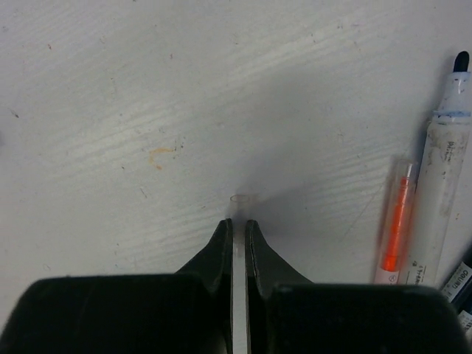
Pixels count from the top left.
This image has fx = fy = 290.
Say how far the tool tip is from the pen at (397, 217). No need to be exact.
About 8 cm.
